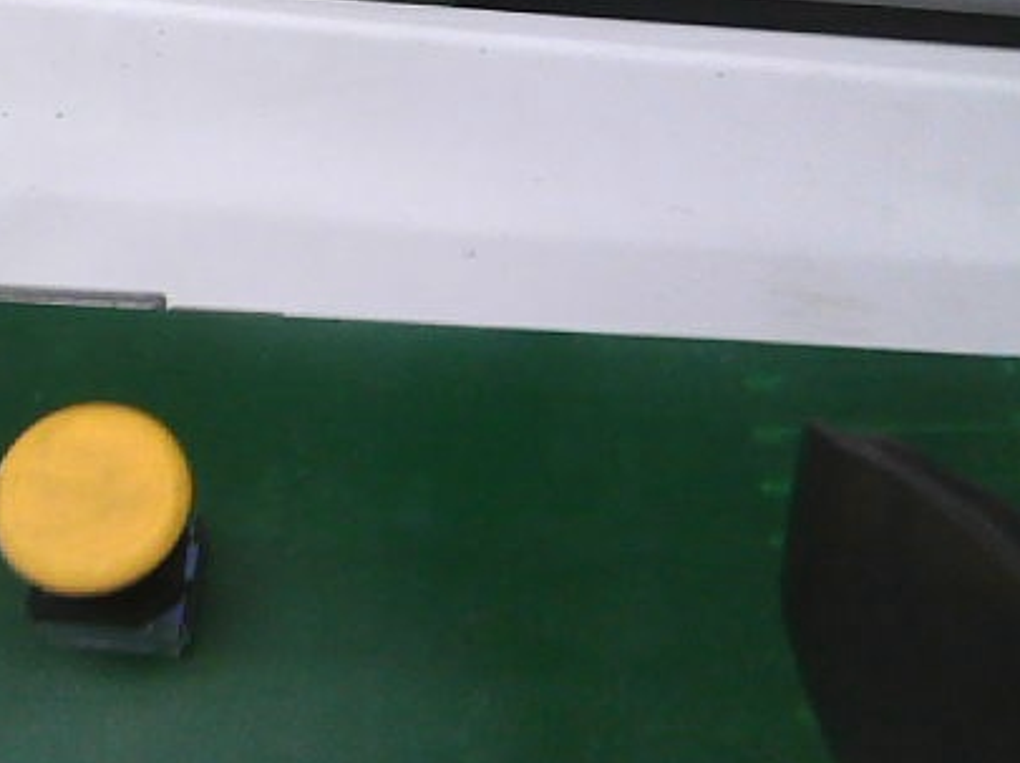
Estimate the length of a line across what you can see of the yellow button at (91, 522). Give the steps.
Actual span ≈ 3.8 cm
Endpoints: (91, 404), (91, 593)
Apparent span = 593 - 404 = 189 px
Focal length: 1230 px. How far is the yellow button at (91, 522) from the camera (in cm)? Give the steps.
Depth = focal length * actual span / apparent span = 1230 * 3.8 / 189 = 24.7 cm
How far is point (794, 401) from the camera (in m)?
0.342
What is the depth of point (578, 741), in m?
0.293
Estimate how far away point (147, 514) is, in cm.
25.1
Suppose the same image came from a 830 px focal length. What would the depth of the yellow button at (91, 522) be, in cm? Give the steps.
Depth = focal length * actual span / apparent span = 830 * 3.8 / 189 = 16.7 cm
